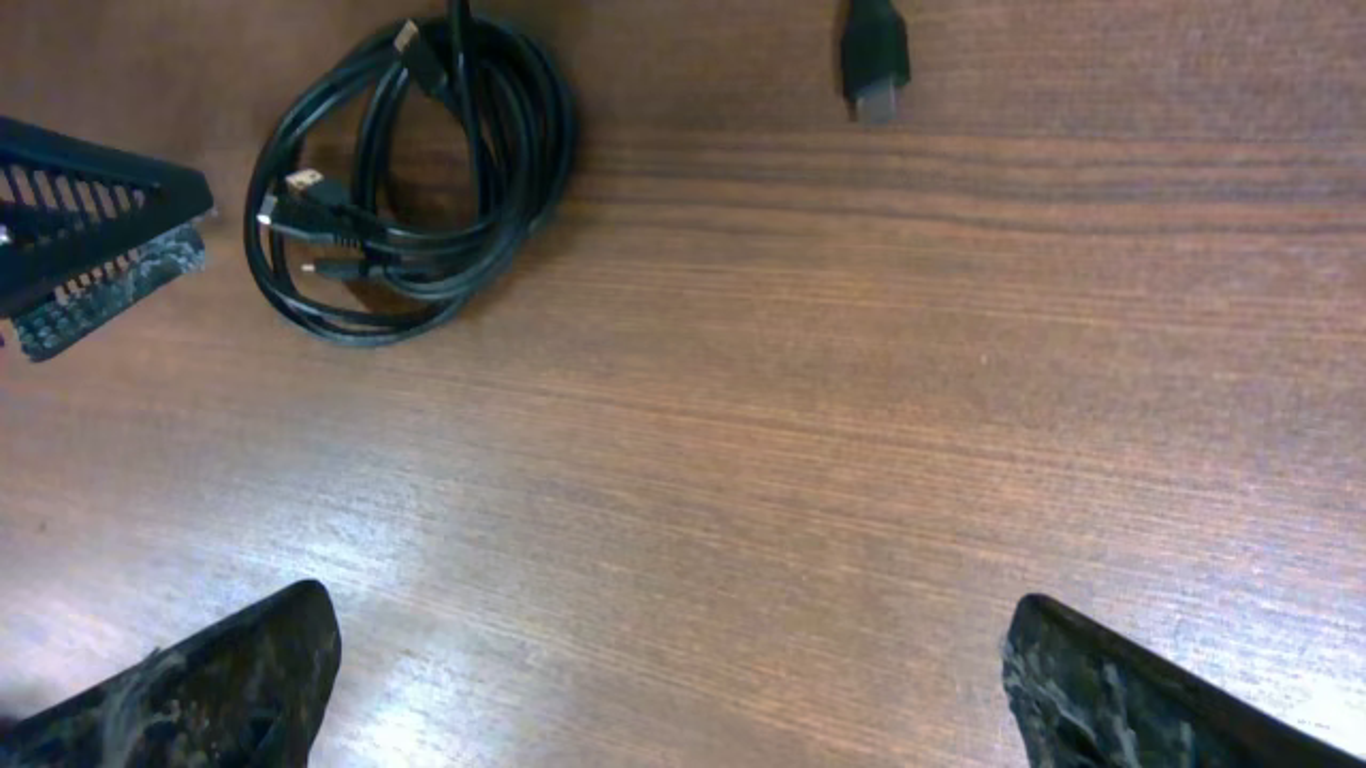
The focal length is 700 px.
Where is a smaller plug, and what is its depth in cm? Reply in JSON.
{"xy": [876, 52], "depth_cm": 22.1}
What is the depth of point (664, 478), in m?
0.263
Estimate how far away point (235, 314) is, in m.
0.348
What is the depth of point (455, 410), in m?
0.298
